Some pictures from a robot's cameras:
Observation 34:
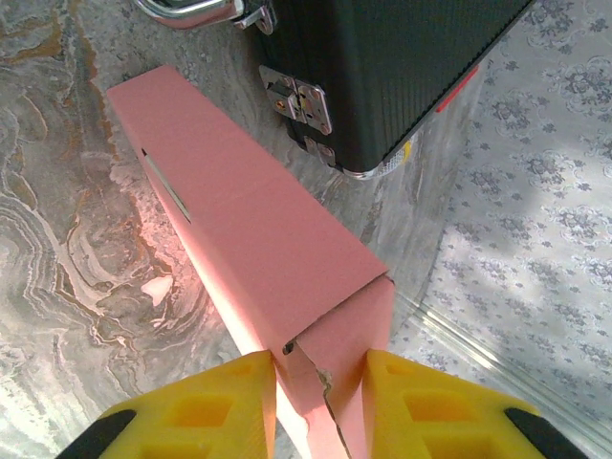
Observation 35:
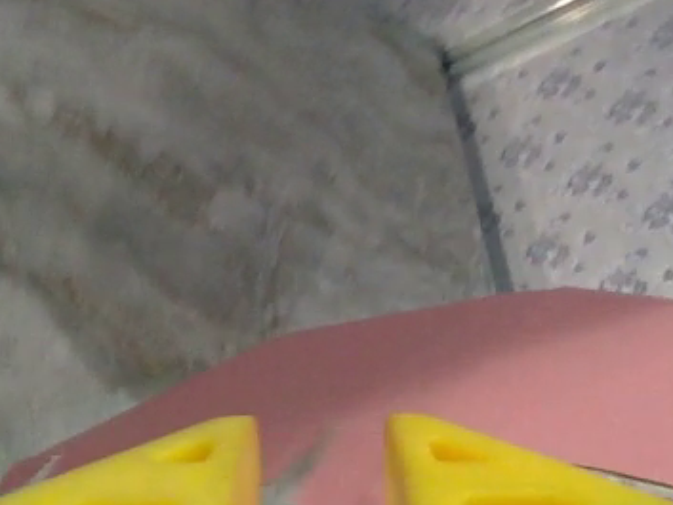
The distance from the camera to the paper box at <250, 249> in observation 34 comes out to 9.1cm.
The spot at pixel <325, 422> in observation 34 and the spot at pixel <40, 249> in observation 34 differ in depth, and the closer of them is the spot at pixel <325, 422> in observation 34.
